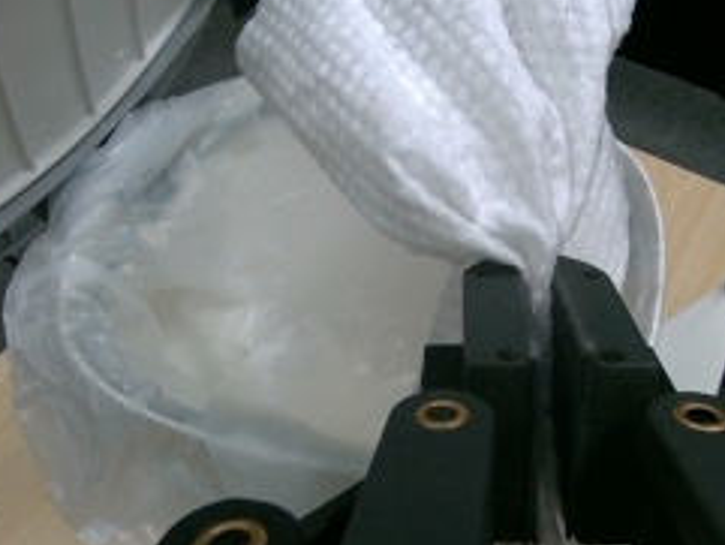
Prompt: Which is farther out, the spot at (160, 347) or the towel located at (467, 85)?
Response: The spot at (160, 347).

Prompt: How much extra depth does the spot at (233, 347) have over the spot at (636, 266)?
Response: 10.6 cm.

Prompt: How far do you reckon the towel located at (467, 85) is from the spot at (636, 266)?
Response: 14.4 cm.

Prompt: distance from camera to the spot at (154, 61)?
Response: 27.3 cm.

Prompt: From the camera's point of view, which is nearer: the spot at (524, 140) or the spot at (103, 221)?
Response: The spot at (524, 140).

